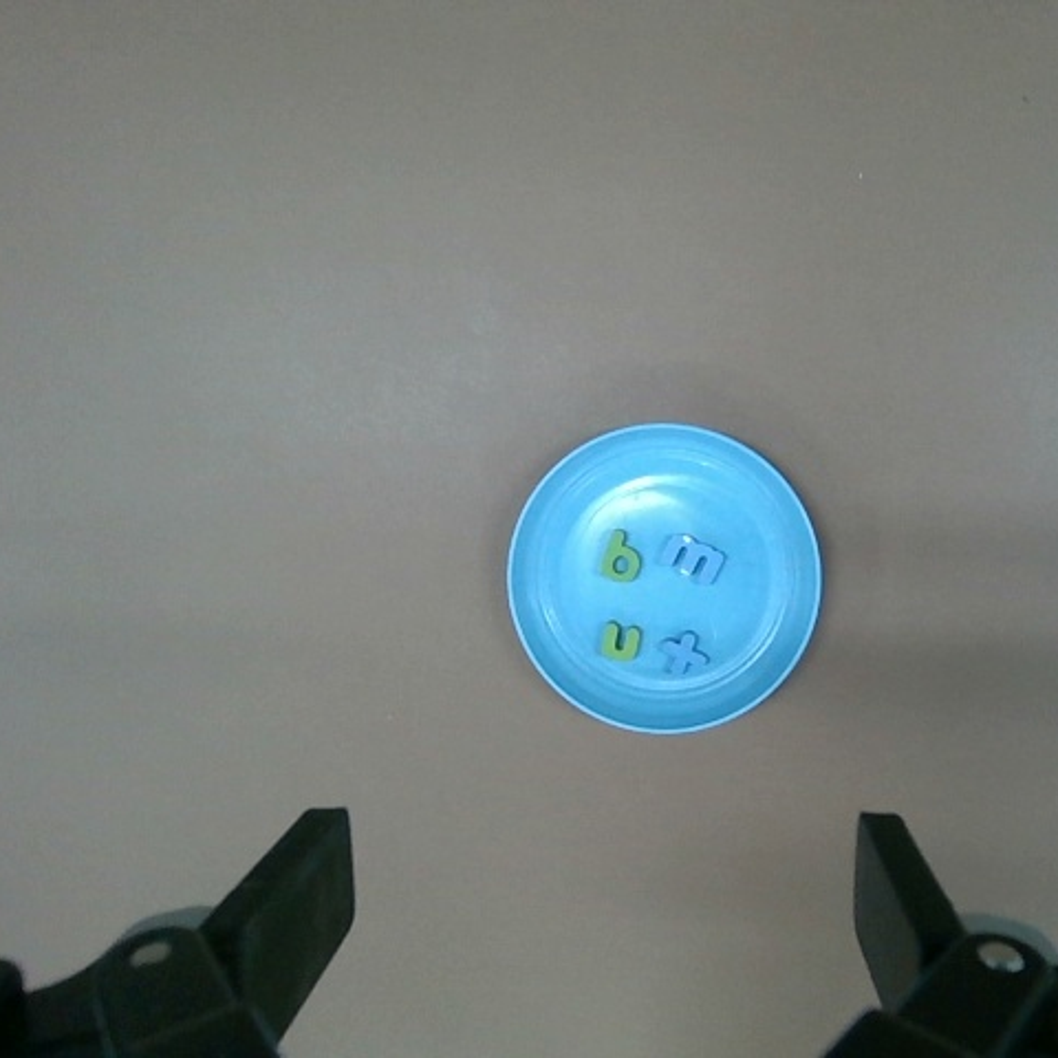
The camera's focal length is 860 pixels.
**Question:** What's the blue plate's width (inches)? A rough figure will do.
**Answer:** 8 in

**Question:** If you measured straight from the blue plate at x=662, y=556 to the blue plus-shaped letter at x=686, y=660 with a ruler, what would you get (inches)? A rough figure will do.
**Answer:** 3 in

